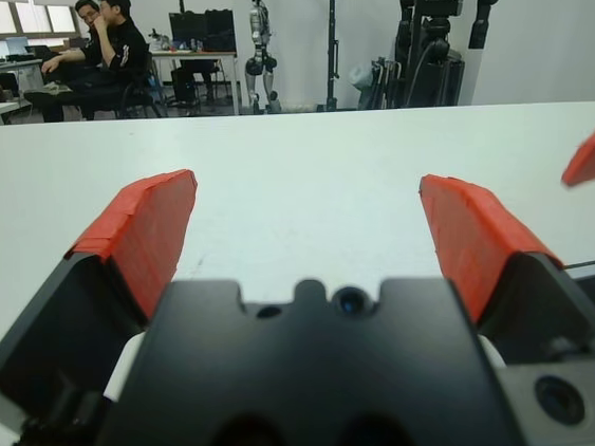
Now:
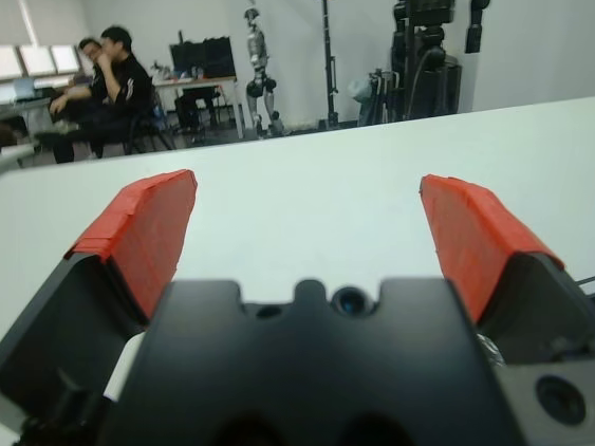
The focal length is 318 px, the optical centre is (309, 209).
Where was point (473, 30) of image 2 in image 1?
[479, 25]
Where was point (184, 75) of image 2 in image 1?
[183, 46]
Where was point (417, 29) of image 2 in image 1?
[424, 19]
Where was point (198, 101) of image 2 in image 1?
[195, 75]
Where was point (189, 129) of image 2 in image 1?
[184, 102]
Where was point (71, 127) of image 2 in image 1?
[62, 89]
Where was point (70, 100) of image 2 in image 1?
[63, 62]
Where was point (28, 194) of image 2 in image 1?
[8, 151]
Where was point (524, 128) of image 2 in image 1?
[516, 125]
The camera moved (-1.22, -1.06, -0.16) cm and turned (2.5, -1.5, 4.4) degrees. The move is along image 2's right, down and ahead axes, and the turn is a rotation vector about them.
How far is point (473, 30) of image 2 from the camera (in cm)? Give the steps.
Match in image 1: (479, 25)
Lens distortion: small
Corrected for the turn = (479, 25) rotated by (-2.5, 1.5, -4.4) degrees = (471, 28)
Parallax in x = 471 - 473 = -2 px, too small to triangulate
Estimated depth ~ 157.8 cm
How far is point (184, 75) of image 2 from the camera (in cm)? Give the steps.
Match in image 1: (183, 46)
Lens distortion: small
Corrected for the turn = (183, 46) rotated by (-2.5, 1.5, -4.4) degrees = (184, 74)
Parallax in y = 74 - 75 = -1 px, too small to triangulate
Estimated depth ~ 322.4 cm
